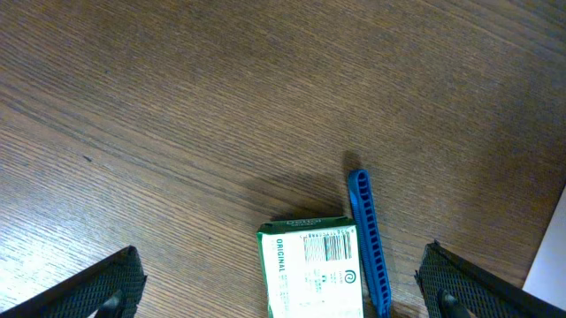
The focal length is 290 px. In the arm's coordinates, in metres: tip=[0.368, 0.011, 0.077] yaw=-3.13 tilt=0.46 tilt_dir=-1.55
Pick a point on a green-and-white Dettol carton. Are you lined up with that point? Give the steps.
Green-and-white Dettol carton: at (309, 255)
Where the gripper would land: (282, 212)
Offset right in the picture ~ 0.015 m
Offset up in the picture ~ -0.018 m
Picture right, in the arm's axes = (cos(yaw), sin(yaw)) = (cos(-3.13), sin(-3.13)) = (-1.000, -0.012)
Picture up, in the arm's axes = (-sin(yaw), cos(yaw)) = (0.012, -1.000)
Move = offset right * picture right + offset up * picture up = 0.015 * (-1.000, -0.012) + (-0.018) * (0.012, -1.000) = (-0.015, 0.018) m
Target = tip + move = (0.368, 0.011) + (-0.015, 0.018) = (0.353, 0.029) m
Distance to move = sqrt((-0.015)**2 + 0.018**2) = 0.023 m
Lined up (within 0.02 m)? 0.023 >= 0.02, so no
